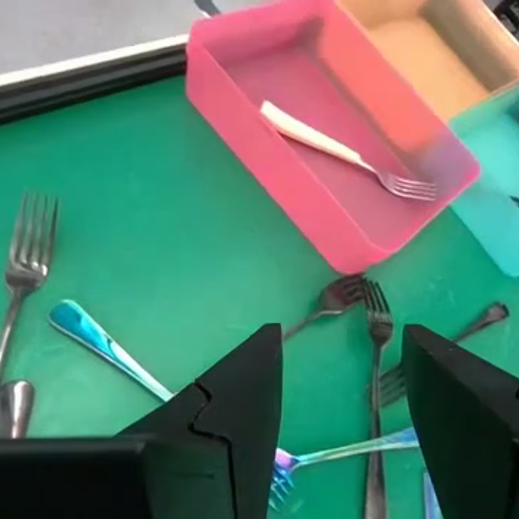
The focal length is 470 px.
- Along the approach direction, how far is the thin dark fork @ (x=33, y=228) past the fingertips? Measure in centimeters.
- Roughly 21.3 centimeters
- does the gripper need to shift right to line up with the thin dark fork @ (x=33, y=228)
- No
